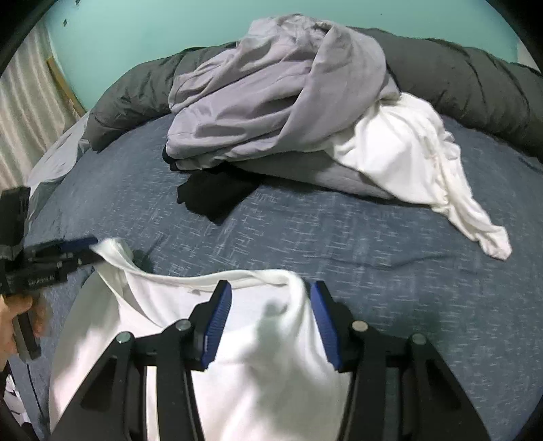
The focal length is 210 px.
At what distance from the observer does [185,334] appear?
0.238 feet

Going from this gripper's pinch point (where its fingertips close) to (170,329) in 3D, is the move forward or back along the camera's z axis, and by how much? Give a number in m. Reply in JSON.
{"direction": "back", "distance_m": 0.055}

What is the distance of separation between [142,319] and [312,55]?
32.8cm

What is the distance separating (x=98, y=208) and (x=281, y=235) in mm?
383

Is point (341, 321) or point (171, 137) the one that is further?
point (171, 137)

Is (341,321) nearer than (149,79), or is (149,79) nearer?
(341,321)

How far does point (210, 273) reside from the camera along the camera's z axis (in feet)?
0.619

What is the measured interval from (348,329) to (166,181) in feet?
1.053

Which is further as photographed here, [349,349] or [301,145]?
[301,145]

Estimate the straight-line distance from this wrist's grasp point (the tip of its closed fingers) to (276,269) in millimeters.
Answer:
40

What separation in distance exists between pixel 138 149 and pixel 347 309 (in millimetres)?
553

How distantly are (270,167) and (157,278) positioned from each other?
0.168 metres

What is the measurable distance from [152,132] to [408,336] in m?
0.649

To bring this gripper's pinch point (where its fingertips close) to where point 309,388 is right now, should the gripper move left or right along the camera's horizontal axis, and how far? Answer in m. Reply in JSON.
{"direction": "right", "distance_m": 0.025}

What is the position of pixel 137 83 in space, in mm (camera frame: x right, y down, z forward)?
(-435, -478, 444)

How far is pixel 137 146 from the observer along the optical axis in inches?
16.97

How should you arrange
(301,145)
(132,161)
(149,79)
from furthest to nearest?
(149,79), (132,161), (301,145)

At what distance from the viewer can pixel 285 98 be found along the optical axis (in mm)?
173

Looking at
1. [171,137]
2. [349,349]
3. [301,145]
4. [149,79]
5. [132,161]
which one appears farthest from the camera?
[149,79]

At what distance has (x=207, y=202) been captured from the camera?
23.8 centimetres

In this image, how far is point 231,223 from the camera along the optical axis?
221mm

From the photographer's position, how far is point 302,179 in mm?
226

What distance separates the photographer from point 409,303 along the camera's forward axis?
0.135m

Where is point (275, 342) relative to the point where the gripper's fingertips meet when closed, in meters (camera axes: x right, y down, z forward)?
(0.001, 0.043, 0.005)

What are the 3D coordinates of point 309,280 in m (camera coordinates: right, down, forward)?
(0.031, 0.041, 0.168)

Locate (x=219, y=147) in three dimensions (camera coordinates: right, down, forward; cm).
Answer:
(-5.6, -8.9, 20.6)

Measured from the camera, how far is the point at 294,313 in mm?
144
